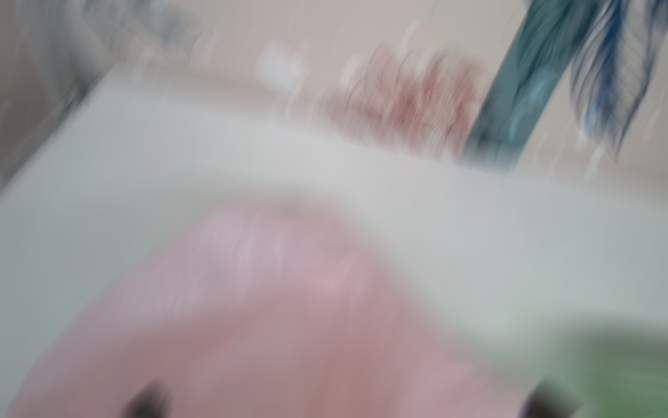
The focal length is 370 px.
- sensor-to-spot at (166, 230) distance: 364 millimeters.
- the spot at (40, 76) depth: 465 millimeters.
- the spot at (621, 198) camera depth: 531 millimeters.
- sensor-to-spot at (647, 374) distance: 357 millimeters.
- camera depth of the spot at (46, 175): 379 millimeters.
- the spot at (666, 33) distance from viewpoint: 426 millimeters.
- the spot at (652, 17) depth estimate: 416 millimeters.
